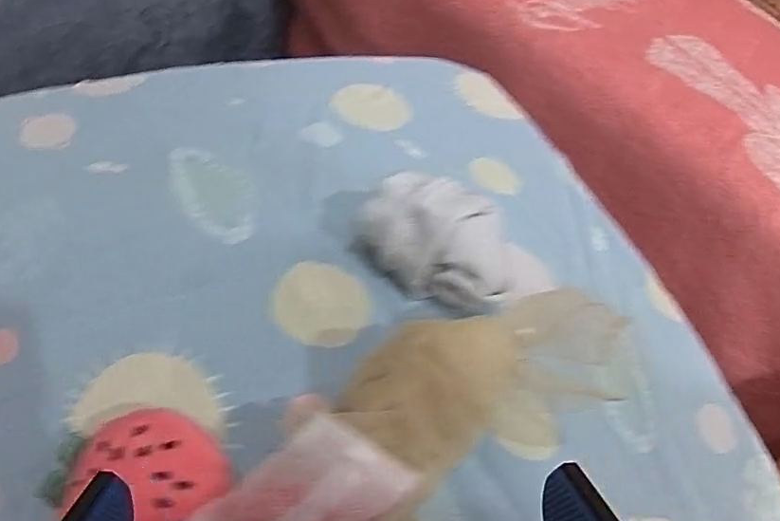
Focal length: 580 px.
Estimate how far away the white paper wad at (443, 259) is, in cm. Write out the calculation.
Physical span ≈ 5.7 cm
Edge pixels: (414, 298), (489, 201)
Span in the image = √((489 - 414)² + (298 - 201)²) = 123 px
Distance = focal length × physical span / span in the image = 580 × 5.7 / 123 = 26.9 cm
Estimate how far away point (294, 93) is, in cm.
35.2
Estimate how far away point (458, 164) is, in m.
0.34
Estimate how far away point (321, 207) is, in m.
0.30
